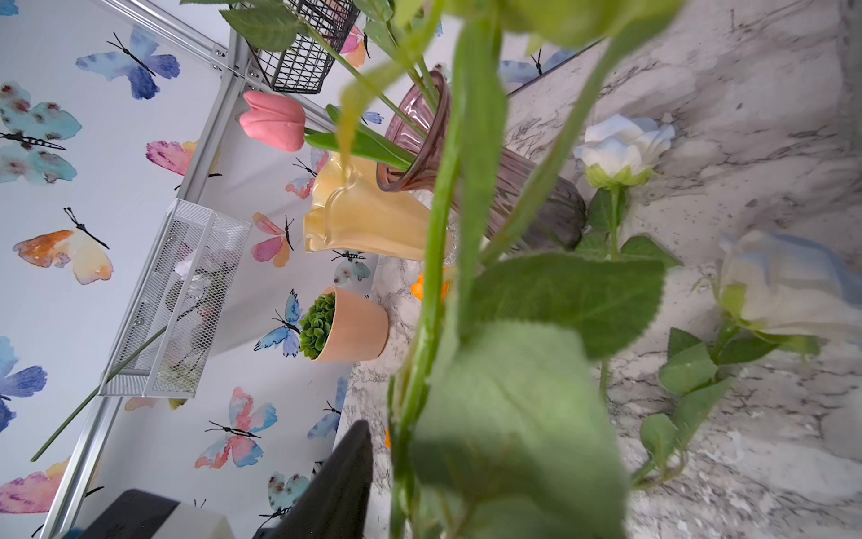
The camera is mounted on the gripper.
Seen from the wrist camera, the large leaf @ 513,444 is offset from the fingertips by 1.9 centimeters to the right.
